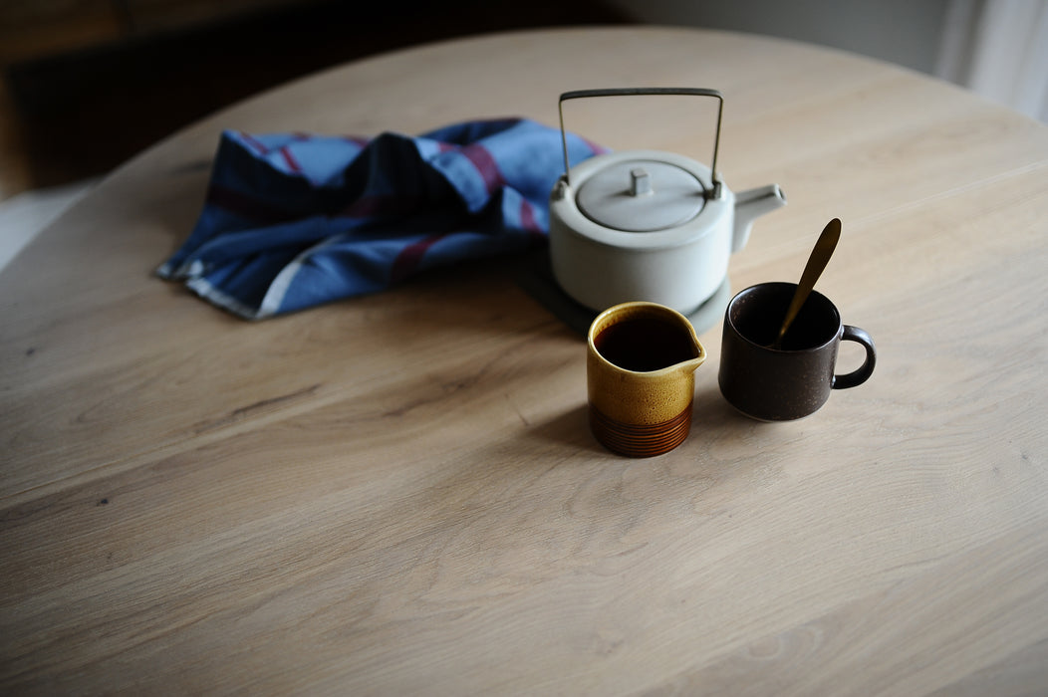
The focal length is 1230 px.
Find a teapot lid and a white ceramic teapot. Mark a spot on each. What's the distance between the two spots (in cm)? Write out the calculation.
Teapot lid: pixel (642, 195), depth ≈ 89.0 cm
White ceramic teapot: pixel (648, 221), depth ≈ 87.2 cm
Difference across the image ≈ 2.1 cm
Depth difference = 89.0 - 87.2 = 1.8 cm
Total distance = √(difference across the image² + depth difference²) = √(2.1² + 1.8²) = 2.8 cm
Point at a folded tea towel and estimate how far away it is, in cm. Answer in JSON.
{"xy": [365, 210], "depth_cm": 102.5}
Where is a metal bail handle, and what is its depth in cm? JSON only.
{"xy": [637, 94], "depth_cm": 86.1}
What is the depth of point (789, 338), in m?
0.863
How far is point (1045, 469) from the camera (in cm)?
80.7
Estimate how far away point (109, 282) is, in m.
1.039
